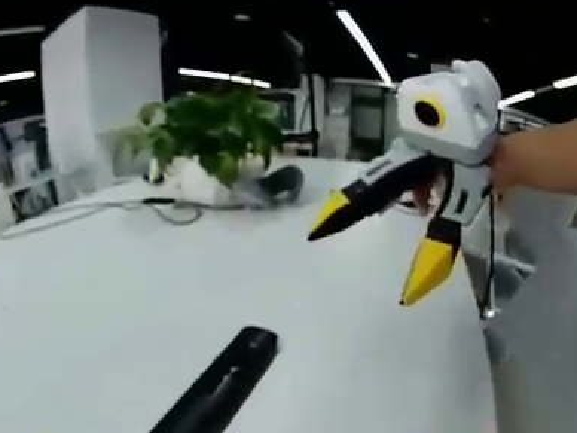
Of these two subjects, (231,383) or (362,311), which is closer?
(231,383)

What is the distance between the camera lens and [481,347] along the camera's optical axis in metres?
0.277

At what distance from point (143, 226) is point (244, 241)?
0.243 m

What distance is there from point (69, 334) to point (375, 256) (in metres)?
0.441

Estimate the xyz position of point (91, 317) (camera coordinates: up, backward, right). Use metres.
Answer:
(-0.110, -0.302, -0.229)

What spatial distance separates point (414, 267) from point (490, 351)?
20.1 cm

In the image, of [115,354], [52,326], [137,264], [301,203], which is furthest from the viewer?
[301,203]

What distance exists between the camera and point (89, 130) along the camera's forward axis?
7.632 ft

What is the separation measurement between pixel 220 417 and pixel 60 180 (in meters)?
3.072

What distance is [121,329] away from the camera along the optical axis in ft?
0.938

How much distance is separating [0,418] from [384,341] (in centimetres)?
37.7

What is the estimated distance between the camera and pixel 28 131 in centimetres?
302.5

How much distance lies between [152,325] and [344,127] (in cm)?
500.6

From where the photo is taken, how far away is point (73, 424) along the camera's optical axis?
0.162m

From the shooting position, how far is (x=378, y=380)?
0.237 meters

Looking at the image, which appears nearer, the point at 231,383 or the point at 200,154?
the point at 231,383

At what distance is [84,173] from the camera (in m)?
2.404

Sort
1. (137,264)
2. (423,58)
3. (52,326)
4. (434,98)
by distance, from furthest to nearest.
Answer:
(423,58) → (137,264) → (52,326) → (434,98)

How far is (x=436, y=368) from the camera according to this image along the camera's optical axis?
0.821 ft

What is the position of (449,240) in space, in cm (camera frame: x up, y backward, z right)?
(-1.0, -20.2, 11.3)

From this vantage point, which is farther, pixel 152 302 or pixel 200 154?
pixel 200 154

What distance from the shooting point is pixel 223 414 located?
190mm

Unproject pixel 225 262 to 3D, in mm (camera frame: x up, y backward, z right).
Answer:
(-66, -446, -91)
